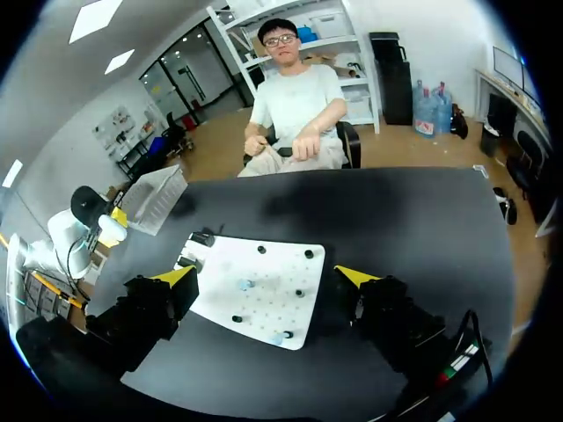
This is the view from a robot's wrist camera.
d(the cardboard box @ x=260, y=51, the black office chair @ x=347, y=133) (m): 1.210
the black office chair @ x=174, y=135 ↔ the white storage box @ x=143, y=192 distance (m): 2.980
